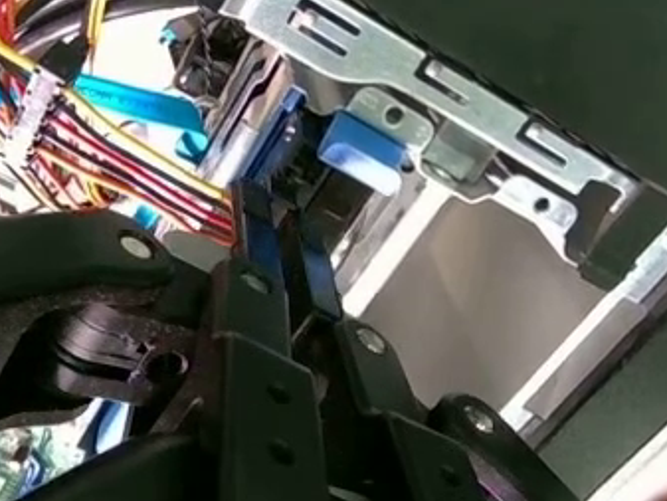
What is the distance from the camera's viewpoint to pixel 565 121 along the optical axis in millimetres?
144

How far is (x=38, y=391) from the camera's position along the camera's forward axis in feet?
0.347

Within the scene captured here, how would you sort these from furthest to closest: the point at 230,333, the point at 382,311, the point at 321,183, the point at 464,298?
the point at 382,311
the point at 464,298
the point at 321,183
the point at 230,333

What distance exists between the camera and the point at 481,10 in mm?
134

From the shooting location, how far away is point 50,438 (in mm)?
354

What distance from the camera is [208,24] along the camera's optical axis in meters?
0.273

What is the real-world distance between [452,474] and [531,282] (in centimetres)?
14.0

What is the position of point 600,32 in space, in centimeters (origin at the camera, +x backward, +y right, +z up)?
(-13.8, 4.3, 3.6)

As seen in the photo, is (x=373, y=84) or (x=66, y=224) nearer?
(x=66, y=224)

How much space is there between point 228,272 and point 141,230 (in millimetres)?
14

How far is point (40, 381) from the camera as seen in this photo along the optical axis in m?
0.106

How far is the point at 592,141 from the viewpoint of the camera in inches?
5.75

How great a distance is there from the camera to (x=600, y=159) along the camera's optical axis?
15.2cm

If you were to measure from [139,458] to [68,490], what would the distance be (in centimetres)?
1.0

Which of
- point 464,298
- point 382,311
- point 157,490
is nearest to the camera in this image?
point 157,490

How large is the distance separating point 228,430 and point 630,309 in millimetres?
111

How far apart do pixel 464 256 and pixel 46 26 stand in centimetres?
15.9

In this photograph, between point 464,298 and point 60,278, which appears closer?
point 60,278

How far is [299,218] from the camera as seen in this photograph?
158 mm

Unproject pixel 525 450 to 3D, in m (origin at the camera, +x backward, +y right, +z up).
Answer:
(-0.123, 0.029, -0.031)

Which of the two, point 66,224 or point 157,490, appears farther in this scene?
point 66,224

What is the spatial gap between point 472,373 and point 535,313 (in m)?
0.033

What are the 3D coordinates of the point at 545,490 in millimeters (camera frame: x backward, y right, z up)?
(-115, 30, -34)
